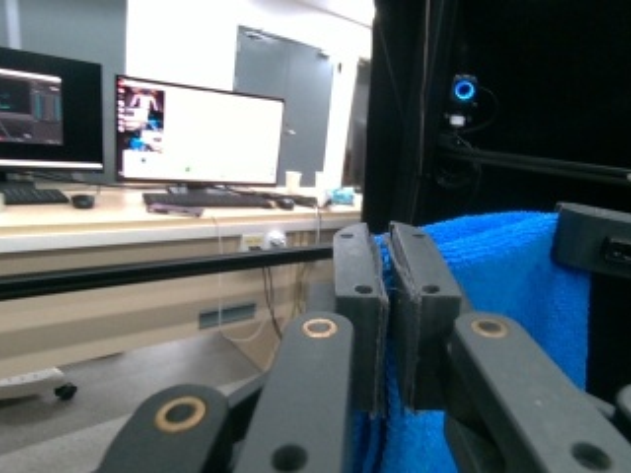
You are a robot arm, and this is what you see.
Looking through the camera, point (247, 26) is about 425 centimeters away.
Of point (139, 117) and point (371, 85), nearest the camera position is point (371, 85).
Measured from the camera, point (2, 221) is 108 centimeters away.
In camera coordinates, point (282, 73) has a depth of 469 centimeters.
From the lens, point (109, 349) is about 128 centimeters away.
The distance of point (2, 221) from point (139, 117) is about 57 centimeters.
